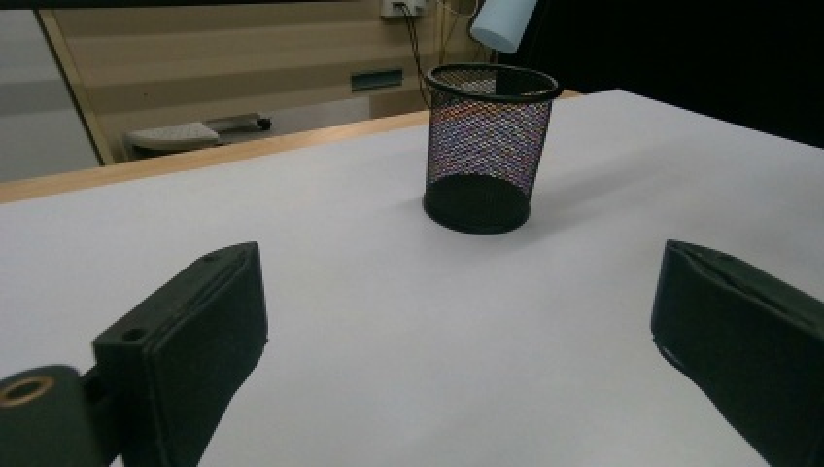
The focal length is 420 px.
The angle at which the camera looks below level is 34 degrees.
